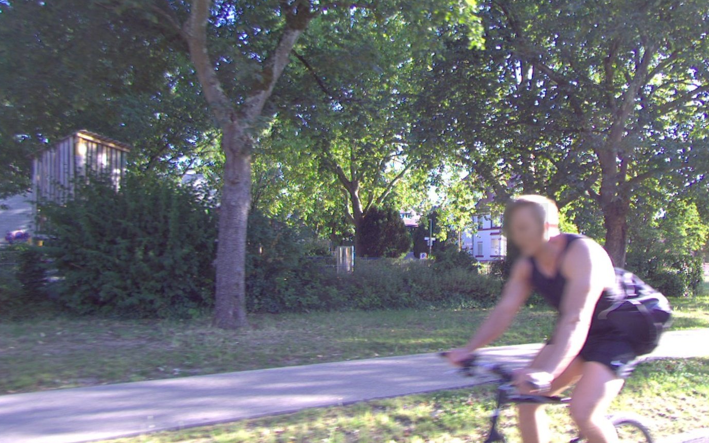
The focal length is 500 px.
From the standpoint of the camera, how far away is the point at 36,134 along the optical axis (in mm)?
8809

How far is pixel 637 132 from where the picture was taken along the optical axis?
37.2ft

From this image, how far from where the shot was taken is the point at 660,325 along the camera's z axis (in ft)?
8.15

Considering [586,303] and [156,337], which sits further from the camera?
[156,337]

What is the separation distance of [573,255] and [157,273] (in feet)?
25.7

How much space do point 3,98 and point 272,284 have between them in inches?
214

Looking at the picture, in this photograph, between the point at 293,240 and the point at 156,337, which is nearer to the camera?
the point at 156,337

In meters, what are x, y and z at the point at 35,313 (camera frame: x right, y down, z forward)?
(-5.18, 1.45, 8.43)

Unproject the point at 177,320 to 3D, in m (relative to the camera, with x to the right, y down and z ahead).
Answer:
(-2.84, 1.54, 8.21)

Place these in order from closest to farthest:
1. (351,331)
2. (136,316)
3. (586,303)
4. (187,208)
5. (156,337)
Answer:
(586,303) → (156,337) → (351,331) → (136,316) → (187,208)

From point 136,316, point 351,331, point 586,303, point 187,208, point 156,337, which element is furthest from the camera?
point 187,208

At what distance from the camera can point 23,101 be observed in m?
9.50

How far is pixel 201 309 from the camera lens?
9.05 meters

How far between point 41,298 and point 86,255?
1194 millimetres

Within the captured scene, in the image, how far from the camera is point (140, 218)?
885cm

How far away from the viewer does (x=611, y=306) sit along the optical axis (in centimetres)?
220

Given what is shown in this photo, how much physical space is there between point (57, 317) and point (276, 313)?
3.47 meters

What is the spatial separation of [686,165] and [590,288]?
10.9 meters

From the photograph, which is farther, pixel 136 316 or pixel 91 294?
pixel 91 294

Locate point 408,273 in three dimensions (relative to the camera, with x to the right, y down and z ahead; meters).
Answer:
(1.28, 1.20, 11.82)

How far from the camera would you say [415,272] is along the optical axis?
11.8 metres

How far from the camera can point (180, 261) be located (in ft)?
28.8

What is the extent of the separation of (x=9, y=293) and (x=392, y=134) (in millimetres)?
7297
